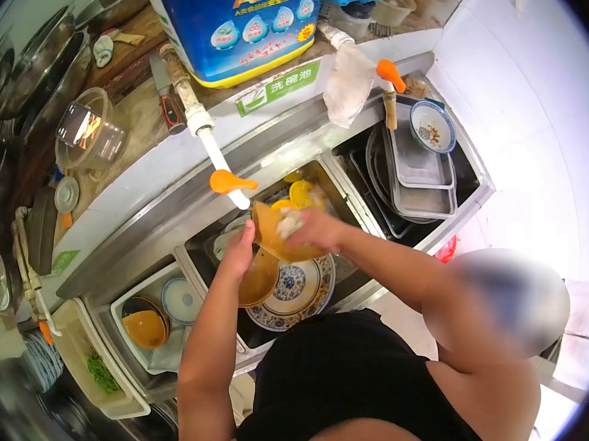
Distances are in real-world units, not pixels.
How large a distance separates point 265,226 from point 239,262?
93 millimetres

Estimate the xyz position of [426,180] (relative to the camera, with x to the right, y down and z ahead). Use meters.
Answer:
(0.449, -0.134, 0.680)

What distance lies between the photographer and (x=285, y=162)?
671 mm

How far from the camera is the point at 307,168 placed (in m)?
0.843

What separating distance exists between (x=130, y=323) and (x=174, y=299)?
0.787 ft

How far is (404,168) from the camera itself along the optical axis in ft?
2.229

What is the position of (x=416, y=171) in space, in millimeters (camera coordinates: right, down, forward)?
(411, -163, 684)

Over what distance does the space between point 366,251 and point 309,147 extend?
418 mm

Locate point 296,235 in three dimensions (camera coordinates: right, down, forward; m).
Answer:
(0.005, 0.029, 0.435)

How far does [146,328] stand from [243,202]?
2.502ft

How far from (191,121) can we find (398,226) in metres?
0.713

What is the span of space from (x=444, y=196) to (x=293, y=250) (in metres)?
0.591

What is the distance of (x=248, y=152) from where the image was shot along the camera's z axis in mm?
574

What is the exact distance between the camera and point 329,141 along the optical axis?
2.330ft

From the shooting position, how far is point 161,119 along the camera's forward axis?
353 millimetres

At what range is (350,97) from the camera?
1.370 ft

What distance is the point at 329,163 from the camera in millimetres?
691

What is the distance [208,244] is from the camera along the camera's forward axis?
2.712 feet
